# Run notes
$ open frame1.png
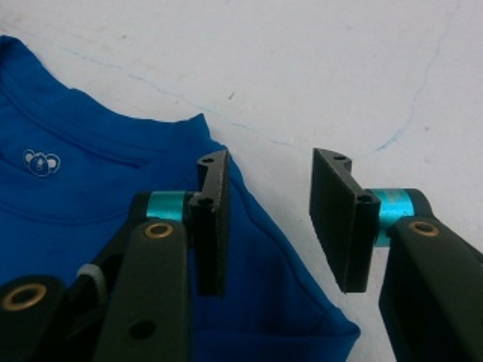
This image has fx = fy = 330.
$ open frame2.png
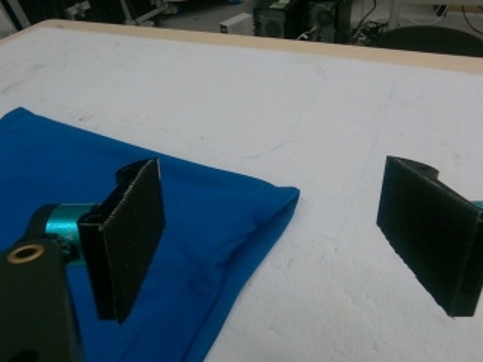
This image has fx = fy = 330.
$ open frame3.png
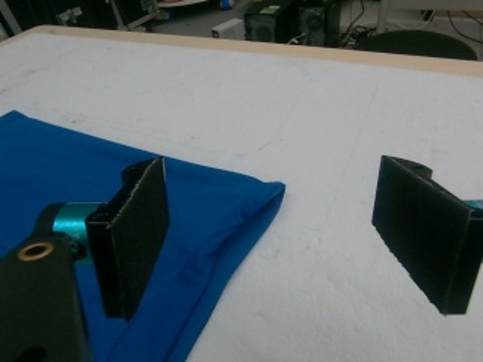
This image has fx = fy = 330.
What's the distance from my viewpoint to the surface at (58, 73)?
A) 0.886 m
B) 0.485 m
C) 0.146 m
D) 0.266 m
B
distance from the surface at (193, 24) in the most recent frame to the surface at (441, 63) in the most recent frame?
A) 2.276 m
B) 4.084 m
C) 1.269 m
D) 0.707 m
A
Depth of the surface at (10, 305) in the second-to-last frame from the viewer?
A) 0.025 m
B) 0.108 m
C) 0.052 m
C
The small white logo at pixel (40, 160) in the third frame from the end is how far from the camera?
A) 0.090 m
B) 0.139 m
B
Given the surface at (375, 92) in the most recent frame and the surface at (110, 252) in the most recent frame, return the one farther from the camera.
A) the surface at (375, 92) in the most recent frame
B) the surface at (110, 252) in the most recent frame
A
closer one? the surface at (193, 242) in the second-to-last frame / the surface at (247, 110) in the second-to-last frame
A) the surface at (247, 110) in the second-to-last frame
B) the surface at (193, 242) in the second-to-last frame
B
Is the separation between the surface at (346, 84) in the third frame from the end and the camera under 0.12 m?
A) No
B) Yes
A
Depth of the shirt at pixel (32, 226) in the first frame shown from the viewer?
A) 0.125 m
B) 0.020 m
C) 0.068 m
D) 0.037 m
A
